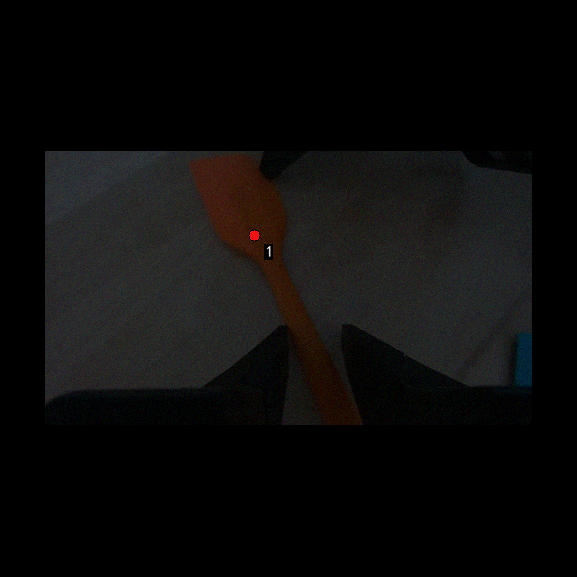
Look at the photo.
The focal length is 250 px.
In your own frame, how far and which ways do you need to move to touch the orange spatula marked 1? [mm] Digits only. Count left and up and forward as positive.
[28, 39, 25]
